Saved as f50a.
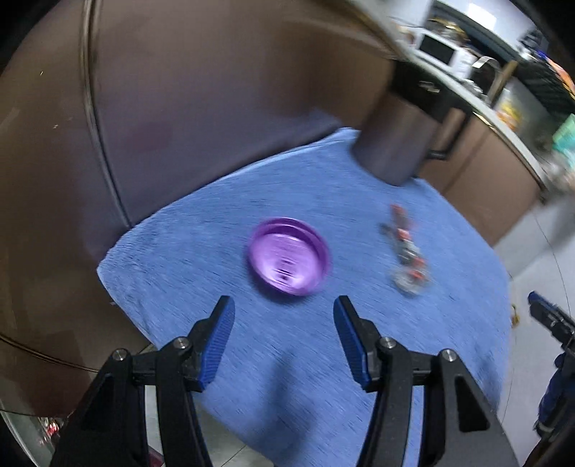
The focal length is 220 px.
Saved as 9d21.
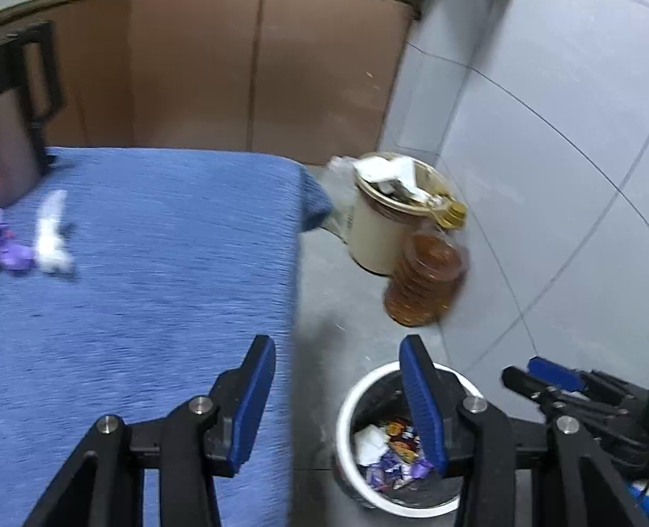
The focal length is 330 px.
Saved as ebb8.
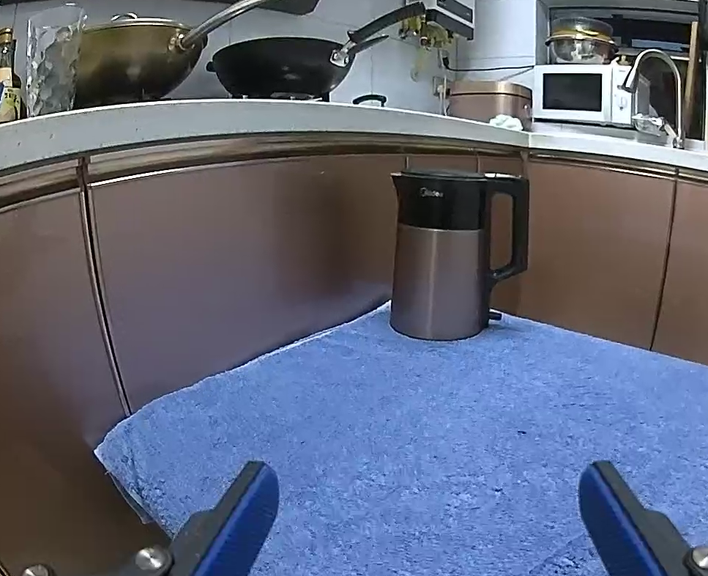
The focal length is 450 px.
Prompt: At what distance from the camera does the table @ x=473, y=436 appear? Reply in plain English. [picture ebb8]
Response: Measured from the camera, the table @ x=473, y=436 is 0.406 metres away.

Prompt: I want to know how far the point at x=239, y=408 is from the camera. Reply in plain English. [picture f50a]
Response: As far as I can tell, the point at x=239, y=408 is 0.131 metres from the camera.

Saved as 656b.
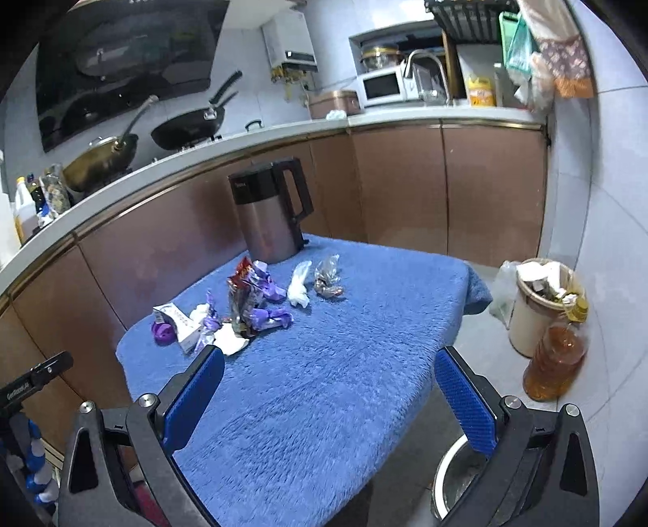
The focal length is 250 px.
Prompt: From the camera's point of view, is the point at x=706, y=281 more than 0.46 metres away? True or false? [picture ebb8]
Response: True

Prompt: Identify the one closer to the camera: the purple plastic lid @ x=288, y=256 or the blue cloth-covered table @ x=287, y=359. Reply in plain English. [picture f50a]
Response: Checking the purple plastic lid @ x=288, y=256 against the blue cloth-covered table @ x=287, y=359, the one with less depth is the blue cloth-covered table.

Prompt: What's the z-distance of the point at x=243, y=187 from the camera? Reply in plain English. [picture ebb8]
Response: The estimated depth of the point at x=243, y=187 from the camera is 0.557 metres.

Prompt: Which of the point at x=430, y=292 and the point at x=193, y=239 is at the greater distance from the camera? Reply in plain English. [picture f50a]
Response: Between the point at x=430, y=292 and the point at x=193, y=239, the object deeper in the scene is the point at x=430, y=292.

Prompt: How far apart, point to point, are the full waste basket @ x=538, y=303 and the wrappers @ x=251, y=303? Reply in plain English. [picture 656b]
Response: Going straight from the full waste basket @ x=538, y=303 to the wrappers @ x=251, y=303 covers 0.756 metres.

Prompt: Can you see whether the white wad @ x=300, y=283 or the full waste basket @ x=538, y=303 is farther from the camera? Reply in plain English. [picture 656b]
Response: When the white wad @ x=300, y=283 and the full waste basket @ x=538, y=303 are compared by camera distance, the farther is the full waste basket.

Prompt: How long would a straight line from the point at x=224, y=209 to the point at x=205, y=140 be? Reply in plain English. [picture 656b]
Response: Between the point at x=224, y=209 and the point at x=205, y=140, the distance is 0.400 metres.

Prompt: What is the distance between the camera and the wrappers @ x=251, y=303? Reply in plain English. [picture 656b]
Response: The wrappers @ x=251, y=303 lie at roughly 0.401 metres from the camera.

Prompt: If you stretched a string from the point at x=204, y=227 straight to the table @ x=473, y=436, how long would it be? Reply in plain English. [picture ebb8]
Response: The direct distance between the point at x=204, y=227 and the table @ x=473, y=436 works out to 0.387 metres.

